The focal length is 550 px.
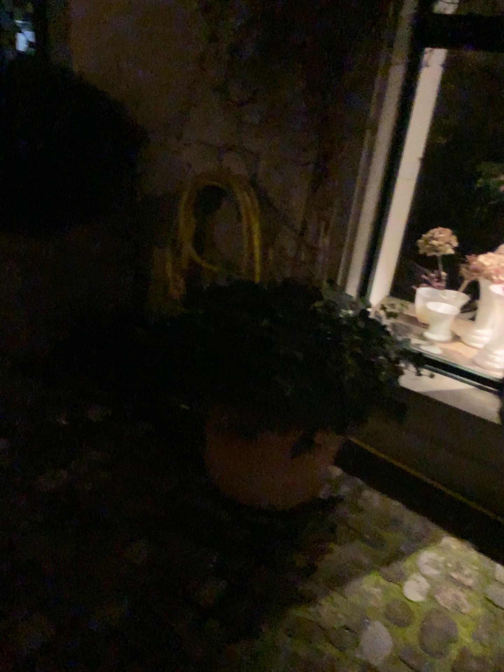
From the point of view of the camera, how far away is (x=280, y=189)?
6.61 feet

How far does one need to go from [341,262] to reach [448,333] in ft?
2.23

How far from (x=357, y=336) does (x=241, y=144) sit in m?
0.84

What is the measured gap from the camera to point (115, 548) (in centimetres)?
158

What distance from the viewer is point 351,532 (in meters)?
1.76

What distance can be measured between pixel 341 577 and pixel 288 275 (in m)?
1.07

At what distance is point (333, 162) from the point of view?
1950mm

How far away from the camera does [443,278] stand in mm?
2449

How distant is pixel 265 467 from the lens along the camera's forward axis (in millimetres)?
1685

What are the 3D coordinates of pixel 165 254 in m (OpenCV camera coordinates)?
(-0.39, -0.33, 2.50)

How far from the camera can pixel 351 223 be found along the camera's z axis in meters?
1.99

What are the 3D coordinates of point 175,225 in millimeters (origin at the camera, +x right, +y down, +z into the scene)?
(-328, -449, 2412)

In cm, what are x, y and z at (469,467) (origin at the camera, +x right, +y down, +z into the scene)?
(77, 49, 194)

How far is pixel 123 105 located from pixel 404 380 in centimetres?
166

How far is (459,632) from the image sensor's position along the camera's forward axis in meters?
1.50

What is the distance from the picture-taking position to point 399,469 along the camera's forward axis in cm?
207

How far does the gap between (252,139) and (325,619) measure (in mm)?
1564

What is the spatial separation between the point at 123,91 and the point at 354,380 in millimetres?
1713
